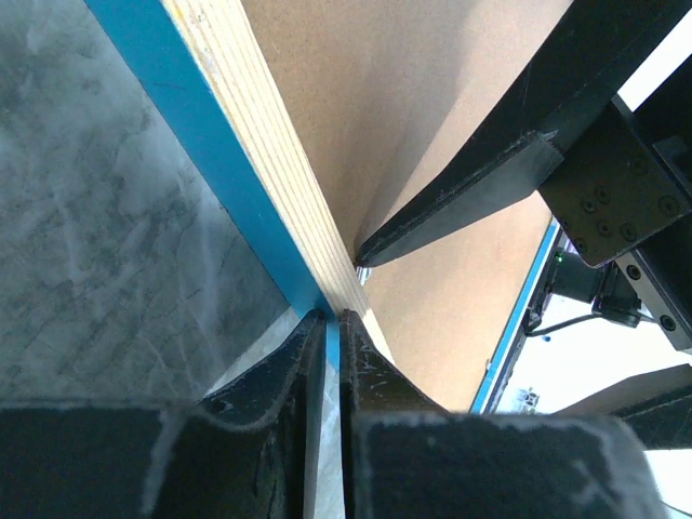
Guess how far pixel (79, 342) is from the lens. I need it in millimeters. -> Close to 95mm.
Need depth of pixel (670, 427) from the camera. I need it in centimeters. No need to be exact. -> Pixel (670, 427) sits about 11cm away.
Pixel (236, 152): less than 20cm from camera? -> Yes
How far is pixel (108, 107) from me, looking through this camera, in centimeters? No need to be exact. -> That's 9cm.
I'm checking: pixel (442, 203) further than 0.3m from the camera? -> No
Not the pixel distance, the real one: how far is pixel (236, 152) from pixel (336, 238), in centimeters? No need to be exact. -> Approximately 4cm.
